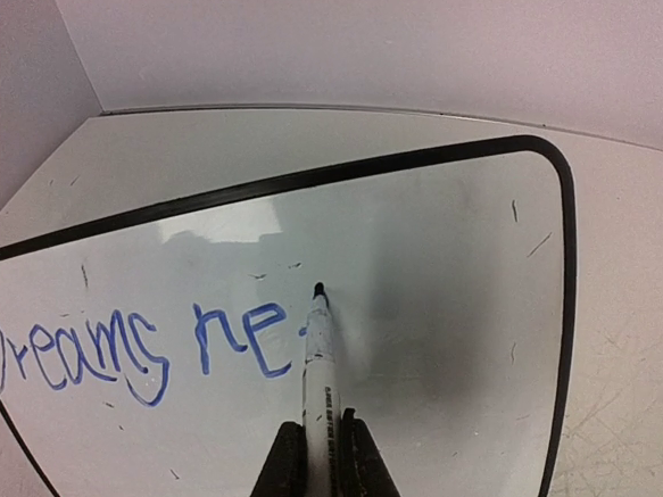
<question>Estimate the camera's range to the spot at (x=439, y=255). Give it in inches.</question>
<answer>About 5.6 in.</answer>
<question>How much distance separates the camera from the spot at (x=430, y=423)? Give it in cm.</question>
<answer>About 16.1 cm.</answer>
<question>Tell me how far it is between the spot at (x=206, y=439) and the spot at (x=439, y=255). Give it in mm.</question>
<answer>About 130 mm.</answer>
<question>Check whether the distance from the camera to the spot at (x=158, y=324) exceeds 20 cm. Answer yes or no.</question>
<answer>No.</answer>
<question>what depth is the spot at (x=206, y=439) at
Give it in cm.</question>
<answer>About 15.9 cm.</answer>
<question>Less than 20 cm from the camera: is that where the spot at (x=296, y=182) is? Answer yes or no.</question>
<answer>Yes.</answer>
